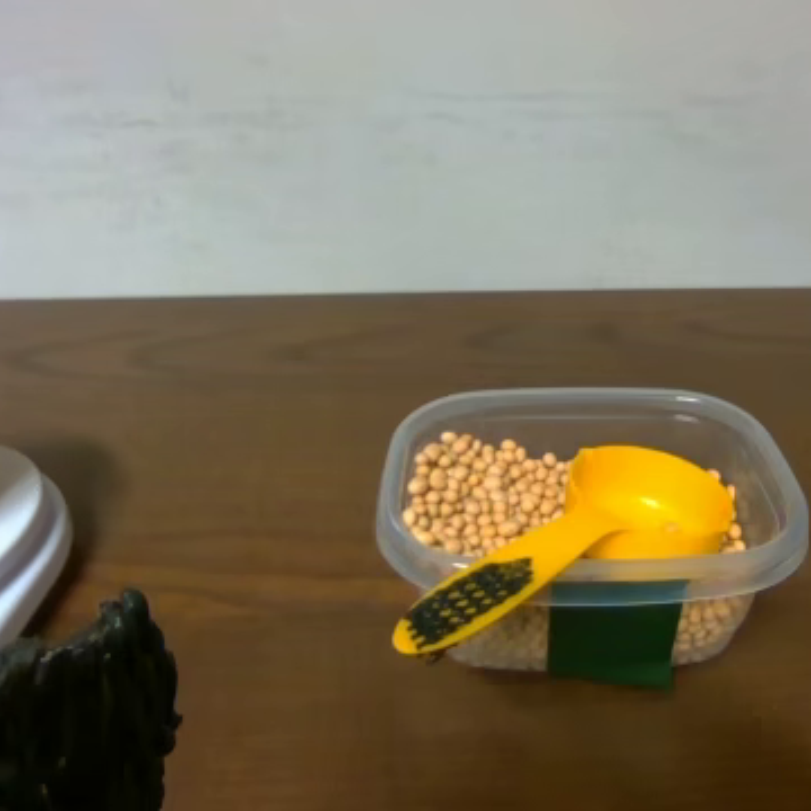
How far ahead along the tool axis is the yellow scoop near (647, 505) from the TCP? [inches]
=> 6.3 inches or so.
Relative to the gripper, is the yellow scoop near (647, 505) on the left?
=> no
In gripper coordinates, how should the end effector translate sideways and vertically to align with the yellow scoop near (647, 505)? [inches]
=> Move the gripper 1.9 inches right and 3.0 inches down.
